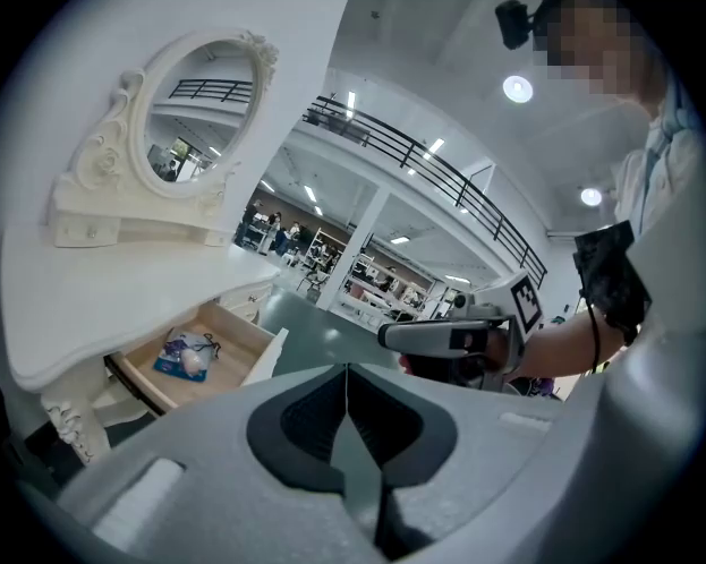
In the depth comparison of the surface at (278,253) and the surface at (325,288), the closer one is the surface at (325,288).
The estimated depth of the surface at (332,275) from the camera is 2.91 m.
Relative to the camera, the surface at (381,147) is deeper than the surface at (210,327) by 2.32 m.
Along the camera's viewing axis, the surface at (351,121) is 2.61 m out.
